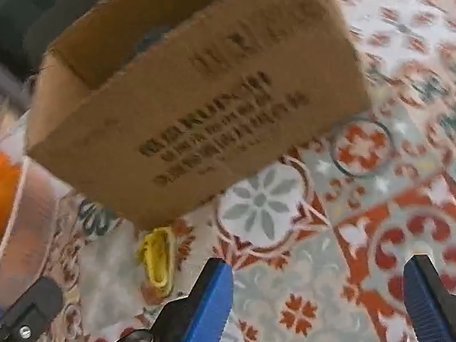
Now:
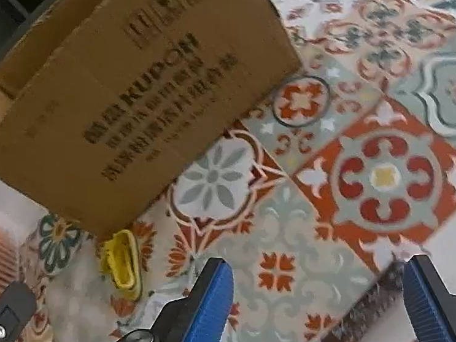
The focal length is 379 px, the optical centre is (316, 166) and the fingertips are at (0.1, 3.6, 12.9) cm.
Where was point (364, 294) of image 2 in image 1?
out of view
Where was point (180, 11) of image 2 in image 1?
[255, 50]
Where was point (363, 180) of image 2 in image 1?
[398, 254]
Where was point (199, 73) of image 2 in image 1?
[265, 107]
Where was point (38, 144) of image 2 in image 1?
[91, 151]
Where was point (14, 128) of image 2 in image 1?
[67, 136]
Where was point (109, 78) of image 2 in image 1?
[172, 104]
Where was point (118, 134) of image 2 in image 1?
[173, 151]
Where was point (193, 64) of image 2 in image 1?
[260, 98]
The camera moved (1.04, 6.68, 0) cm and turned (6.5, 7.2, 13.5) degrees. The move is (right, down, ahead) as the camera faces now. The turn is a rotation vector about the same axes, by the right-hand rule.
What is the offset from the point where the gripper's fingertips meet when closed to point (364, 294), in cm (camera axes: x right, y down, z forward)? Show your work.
In image 1: out of view, so can't triangulate
Depth by eye ≈ 19.6 cm
Right of the camera ≈ 2.6 cm
Down from the camera ≈ 6.9 cm
From the fingertips = (right, down, depth) - fingertips = (2.6, 6.9, 19.6) - (0.1, 3.6, 12.9) = (2.5, 3.3, 6.7) cm
Is that point where the fingertips would close? no
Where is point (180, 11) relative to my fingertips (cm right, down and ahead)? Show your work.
In image 1: (255, 50)
Lens distortion: too large to triangulate
Depth by eye ≈ 21.6 cm
Right of the camera ≈ -8.7 cm
Down from the camera ≈ -9.9 cm
From the fingertips = (right, down, depth) - fingertips = (-8.7, -9.9, 21.6) - (0.1, 3.6, 12.9) = (-8.8, -13.5, 8.7) cm
Is that point where the fingertips would close? no
